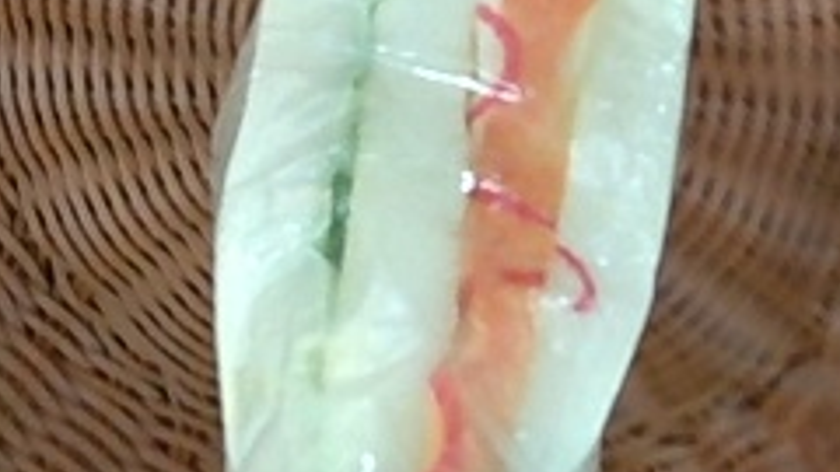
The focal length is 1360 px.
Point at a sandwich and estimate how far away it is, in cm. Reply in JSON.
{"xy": [453, 215], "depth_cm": 14.4}
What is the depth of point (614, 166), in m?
0.148
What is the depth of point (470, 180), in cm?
14.6
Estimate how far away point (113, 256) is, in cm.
31.8
